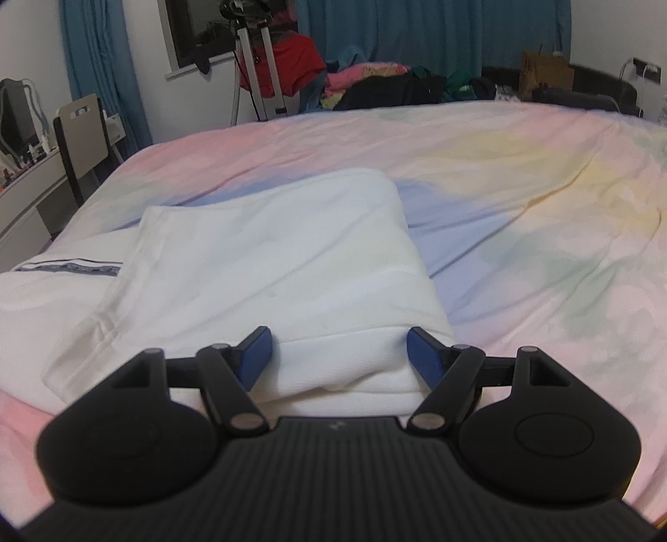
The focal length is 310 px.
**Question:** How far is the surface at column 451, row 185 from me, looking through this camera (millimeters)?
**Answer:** ~346 millimeters.

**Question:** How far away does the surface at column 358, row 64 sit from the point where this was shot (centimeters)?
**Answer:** ~137.2 centimeters.

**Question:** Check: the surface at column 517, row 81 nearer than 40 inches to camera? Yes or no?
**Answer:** No.

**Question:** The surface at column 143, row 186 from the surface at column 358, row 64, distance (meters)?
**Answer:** ~1.331 meters.

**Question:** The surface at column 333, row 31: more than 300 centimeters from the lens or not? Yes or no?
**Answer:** No.

